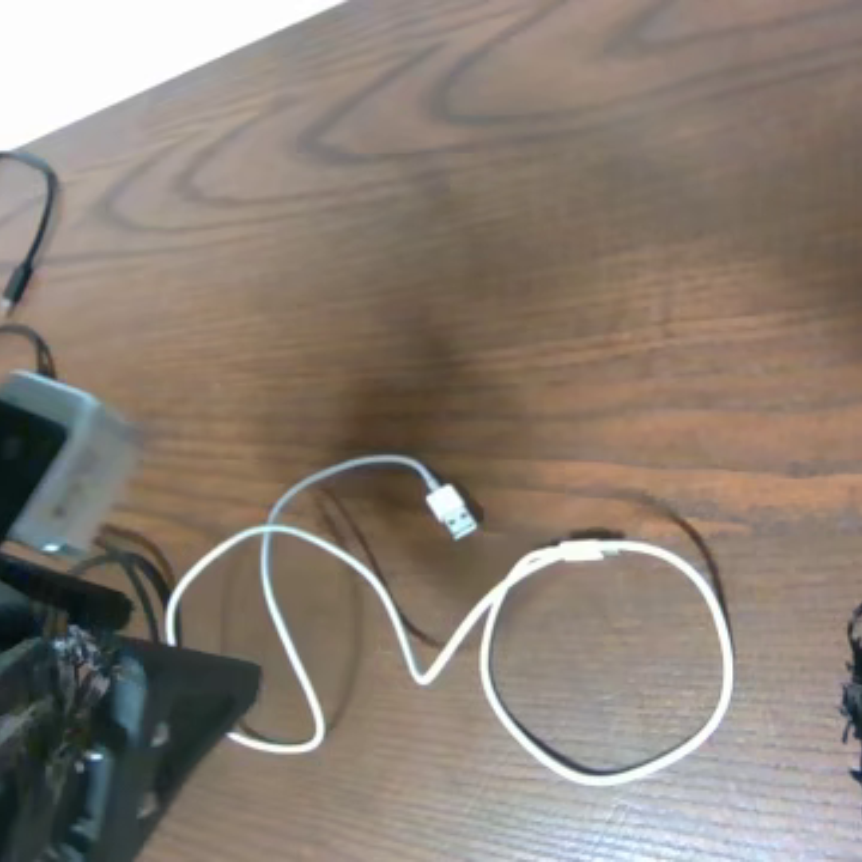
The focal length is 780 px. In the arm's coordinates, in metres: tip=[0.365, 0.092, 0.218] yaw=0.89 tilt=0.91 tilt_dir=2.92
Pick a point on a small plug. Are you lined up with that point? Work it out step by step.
Small plug: at (446, 506)
Spot straight below the gripper: (752, 717)
Offset right in the picture ~ -0.121 m
Offset up in the picture ~ 0.090 m
Picture right, in the arm's axes = (cos(yaw), sin(yaw)) = (cos(0.89), sin(0.89)) = (0.629, 0.777)
Picture up, in the arm's axes = (-sin(yaw), cos(yaw)) = (-0.777, 0.629)
Move = offset right * picture right + offset up * picture up = -0.121 * (0.629, 0.777) + 0.090 * (-0.777, 0.629) = (-0.146, -0.037) m
Target = tip + move = (0.365, 0.092) + (-0.146, -0.037) = (0.219, 0.055) m
Length of the move = sqrt((-0.146)**2 + (-0.037)**2) = 0.151 m
Lined up (within 0.02 m)? 0.151 >= 0.02, so no
